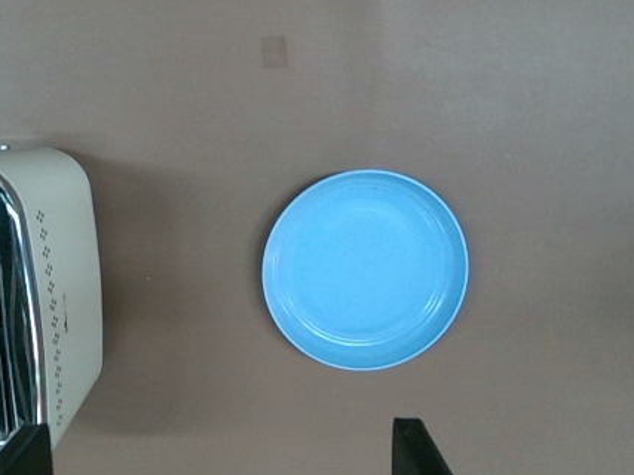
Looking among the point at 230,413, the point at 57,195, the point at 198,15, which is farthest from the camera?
the point at 230,413

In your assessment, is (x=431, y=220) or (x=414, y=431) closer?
(x=414, y=431)

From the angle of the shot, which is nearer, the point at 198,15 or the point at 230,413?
the point at 198,15

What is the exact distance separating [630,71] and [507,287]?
0.238m

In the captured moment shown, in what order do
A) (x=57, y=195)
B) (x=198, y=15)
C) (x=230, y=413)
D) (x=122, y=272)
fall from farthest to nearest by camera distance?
1. (x=230, y=413)
2. (x=122, y=272)
3. (x=198, y=15)
4. (x=57, y=195)

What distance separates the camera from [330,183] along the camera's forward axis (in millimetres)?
542

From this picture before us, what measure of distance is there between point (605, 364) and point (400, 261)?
0.250m

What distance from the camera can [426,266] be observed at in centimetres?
58.1

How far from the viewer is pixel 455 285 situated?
579 mm

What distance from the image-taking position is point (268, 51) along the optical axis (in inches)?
20.82

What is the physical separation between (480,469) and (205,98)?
484mm

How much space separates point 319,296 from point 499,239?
0.617 feet

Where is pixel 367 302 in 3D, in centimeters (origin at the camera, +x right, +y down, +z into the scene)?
(4.9, 6.4, 58.3)

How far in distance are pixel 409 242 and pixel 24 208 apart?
353 mm

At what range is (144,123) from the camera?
20.81 inches

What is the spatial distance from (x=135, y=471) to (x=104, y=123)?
362mm

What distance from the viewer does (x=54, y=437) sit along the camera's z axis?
0.418 m

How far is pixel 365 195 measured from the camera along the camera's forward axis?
0.558 m

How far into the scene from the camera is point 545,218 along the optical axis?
593mm

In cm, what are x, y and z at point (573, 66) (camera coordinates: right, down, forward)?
(24.4, -16.4, 56.5)

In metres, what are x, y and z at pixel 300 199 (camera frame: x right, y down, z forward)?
(-0.016, -0.036, 0.539)

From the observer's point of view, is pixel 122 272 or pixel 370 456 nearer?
pixel 122 272

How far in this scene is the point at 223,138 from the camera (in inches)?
21.28
